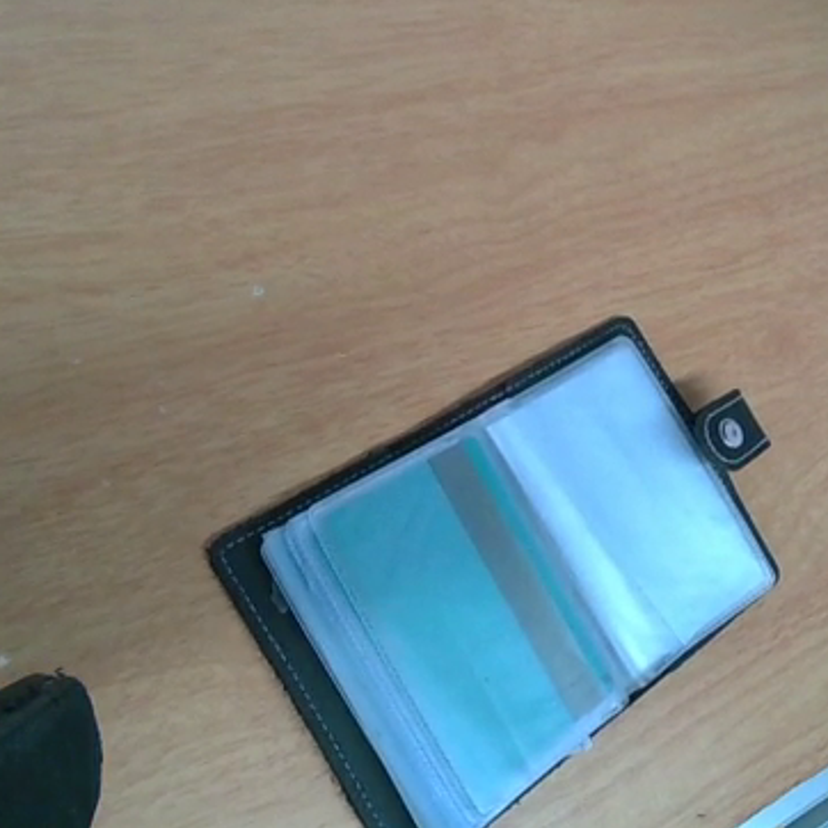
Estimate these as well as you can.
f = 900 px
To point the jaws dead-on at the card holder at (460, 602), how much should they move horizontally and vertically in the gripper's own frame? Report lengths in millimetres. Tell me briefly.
Move the gripper 16 mm left and 82 mm down.
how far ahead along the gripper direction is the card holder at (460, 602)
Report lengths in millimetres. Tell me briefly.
Something like 127 mm.
